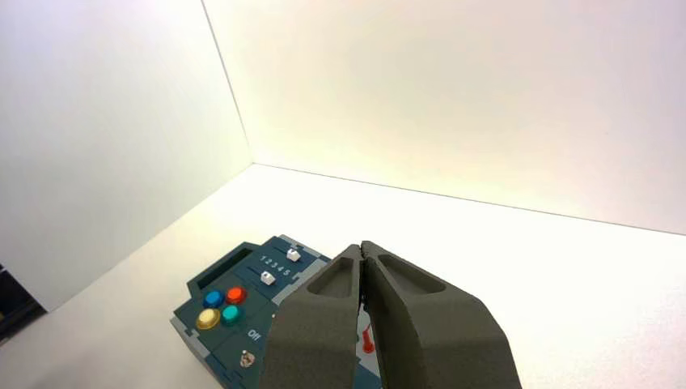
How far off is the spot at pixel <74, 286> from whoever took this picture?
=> 70.3 cm.
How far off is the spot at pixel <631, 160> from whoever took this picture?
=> 52.1 cm.
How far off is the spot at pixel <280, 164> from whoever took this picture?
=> 101.0 cm.
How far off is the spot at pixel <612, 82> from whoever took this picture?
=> 48.3 cm.
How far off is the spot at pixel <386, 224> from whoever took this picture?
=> 71.0 cm.
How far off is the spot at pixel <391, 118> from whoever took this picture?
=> 71.6 cm.
